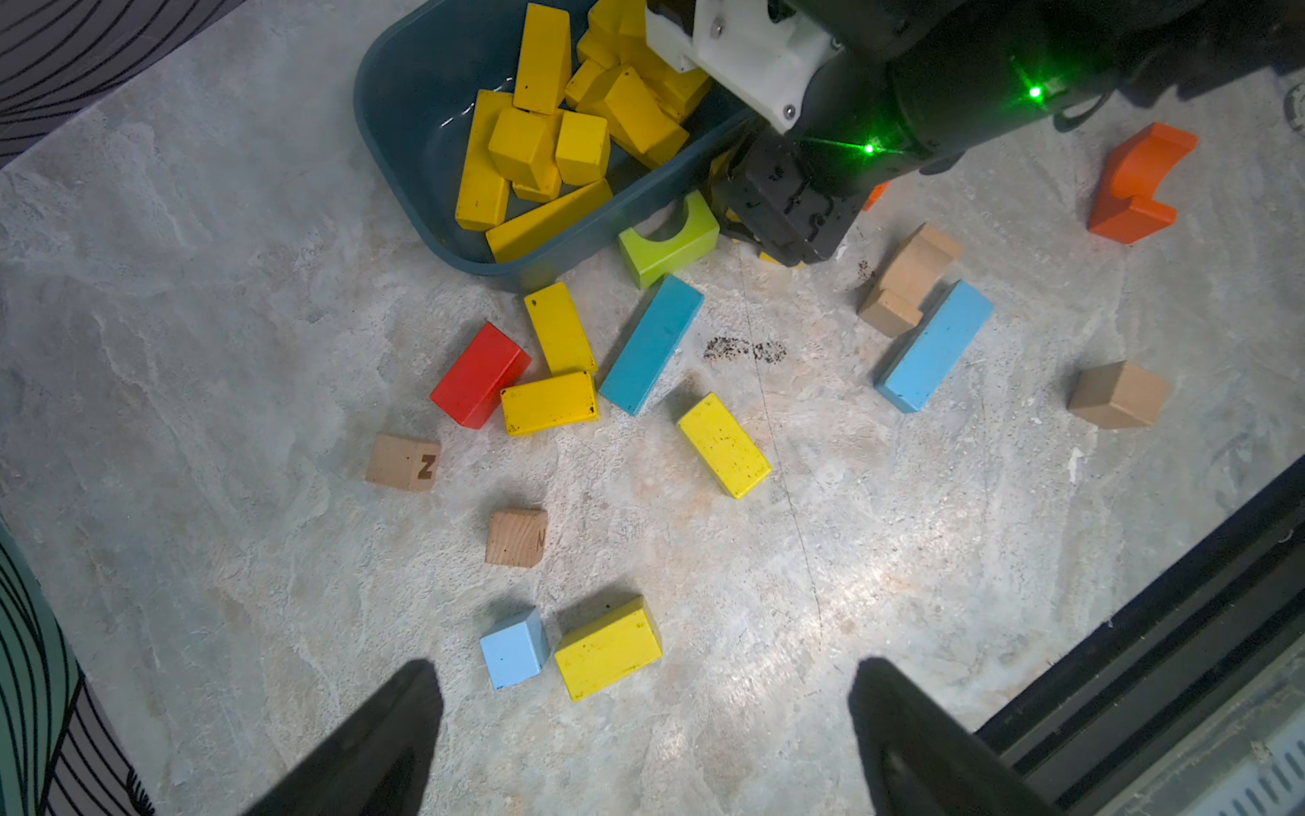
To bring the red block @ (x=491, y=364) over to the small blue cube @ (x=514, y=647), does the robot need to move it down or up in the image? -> down
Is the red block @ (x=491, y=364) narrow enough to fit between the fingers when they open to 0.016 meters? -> nope
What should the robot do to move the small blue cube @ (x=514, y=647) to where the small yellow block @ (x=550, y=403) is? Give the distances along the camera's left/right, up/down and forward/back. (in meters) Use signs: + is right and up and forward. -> (0.018, 0.134, 0.015)
